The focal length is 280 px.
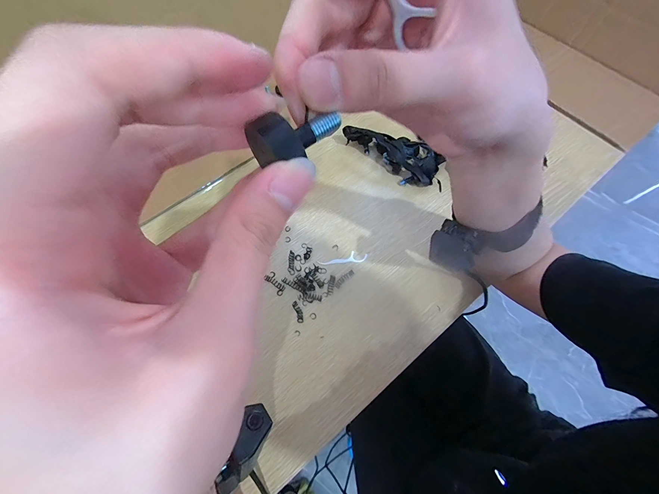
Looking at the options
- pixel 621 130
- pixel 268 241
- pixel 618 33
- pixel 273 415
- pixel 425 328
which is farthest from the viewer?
pixel 621 130

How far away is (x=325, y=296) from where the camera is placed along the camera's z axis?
375mm

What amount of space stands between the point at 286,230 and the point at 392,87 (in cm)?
33.2

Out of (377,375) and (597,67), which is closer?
(377,375)

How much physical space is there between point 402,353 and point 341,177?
0.28m

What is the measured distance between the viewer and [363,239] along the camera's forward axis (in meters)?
0.41

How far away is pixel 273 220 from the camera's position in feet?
0.28

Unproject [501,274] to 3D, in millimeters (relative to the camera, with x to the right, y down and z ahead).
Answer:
(194, 32, 315)

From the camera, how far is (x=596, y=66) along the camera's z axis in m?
0.53

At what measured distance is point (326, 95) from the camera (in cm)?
9.8

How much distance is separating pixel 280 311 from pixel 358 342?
107 millimetres

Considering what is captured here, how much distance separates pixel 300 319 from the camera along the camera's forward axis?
14.21 inches

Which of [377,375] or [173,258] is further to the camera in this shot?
[377,375]

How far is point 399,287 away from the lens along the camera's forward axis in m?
0.38

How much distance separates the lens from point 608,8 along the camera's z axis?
50.0 cm

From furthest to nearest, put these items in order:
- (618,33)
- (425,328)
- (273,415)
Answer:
1. (618,33)
2. (425,328)
3. (273,415)

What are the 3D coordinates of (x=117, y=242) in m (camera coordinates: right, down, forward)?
(-0.064, -0.001, 0.085)

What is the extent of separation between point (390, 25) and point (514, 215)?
17.1 centimetres

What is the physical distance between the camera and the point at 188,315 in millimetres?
69

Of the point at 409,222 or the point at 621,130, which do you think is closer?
the point at 409,222

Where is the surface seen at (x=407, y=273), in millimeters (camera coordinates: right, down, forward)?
(108, 37, 386)

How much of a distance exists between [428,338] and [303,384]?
16.5cm

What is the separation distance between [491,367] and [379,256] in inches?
11.00
